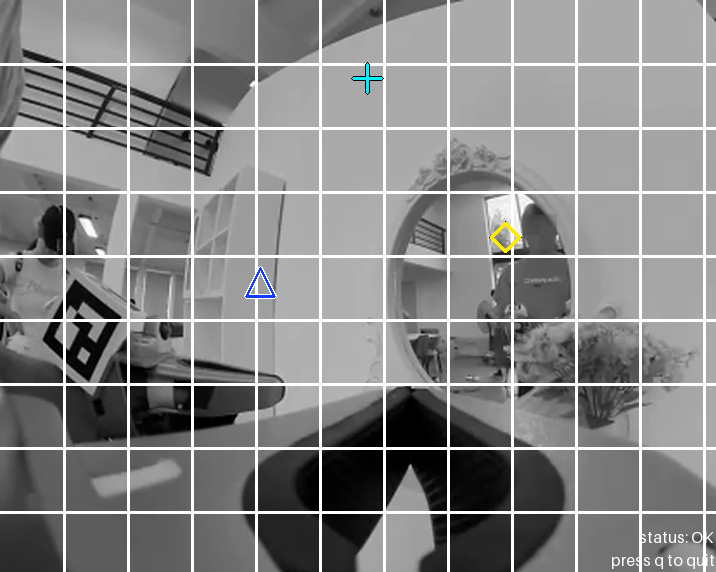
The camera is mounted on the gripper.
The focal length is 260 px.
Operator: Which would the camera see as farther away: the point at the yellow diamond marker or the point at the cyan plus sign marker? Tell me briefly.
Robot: The point at the cyan plus sign marker.
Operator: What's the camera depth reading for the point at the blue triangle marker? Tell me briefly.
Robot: 137.4cm, roughly.
